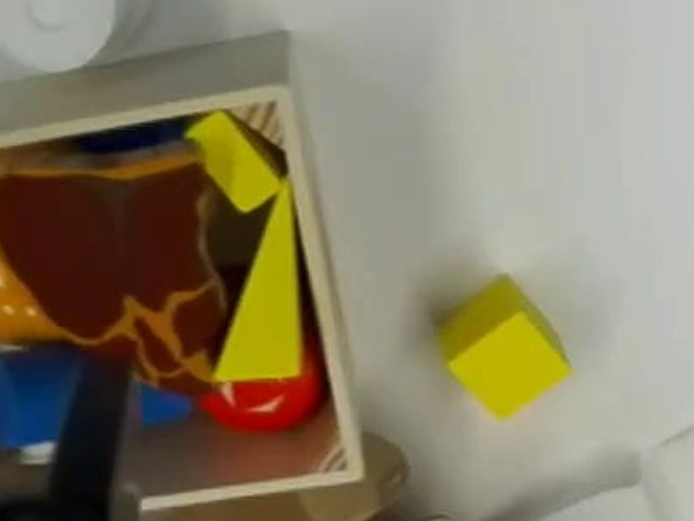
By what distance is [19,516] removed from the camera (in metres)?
0.113

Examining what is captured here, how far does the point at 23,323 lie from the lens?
14.51 inches

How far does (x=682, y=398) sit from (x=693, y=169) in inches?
3.37

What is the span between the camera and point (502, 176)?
1.380 feet

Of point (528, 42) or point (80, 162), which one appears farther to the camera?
point (528, 42)

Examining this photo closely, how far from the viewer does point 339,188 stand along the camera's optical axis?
42.0 cm

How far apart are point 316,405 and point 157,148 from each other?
0.339ft

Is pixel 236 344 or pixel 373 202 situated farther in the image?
pixel 373 202

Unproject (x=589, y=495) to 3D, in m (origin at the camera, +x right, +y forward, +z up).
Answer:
(0.087, 0.471, -0.085)

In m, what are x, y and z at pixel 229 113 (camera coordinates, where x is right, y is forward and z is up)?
(-0.033, 0.352, 0.041)

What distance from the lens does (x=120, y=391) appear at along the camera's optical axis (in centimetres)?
14.2

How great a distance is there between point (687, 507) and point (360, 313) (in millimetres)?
142

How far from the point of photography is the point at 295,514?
0.439 meters

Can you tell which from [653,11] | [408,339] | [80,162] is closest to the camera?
[80,162]

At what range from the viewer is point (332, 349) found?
14.77 inches

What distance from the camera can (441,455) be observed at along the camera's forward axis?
1.518ft

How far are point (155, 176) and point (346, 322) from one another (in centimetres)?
11.9

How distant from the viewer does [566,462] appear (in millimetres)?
466

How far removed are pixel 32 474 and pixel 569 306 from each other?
0.616 ft

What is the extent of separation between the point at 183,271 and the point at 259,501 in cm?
11.5

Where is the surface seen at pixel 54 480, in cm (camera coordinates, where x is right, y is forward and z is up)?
(-2.9, 12.4, -2.2)

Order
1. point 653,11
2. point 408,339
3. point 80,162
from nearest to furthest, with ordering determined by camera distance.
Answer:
1. point 80,162
2. point 653,11
3. point 408,339

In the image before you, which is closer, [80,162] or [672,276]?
[80,162]
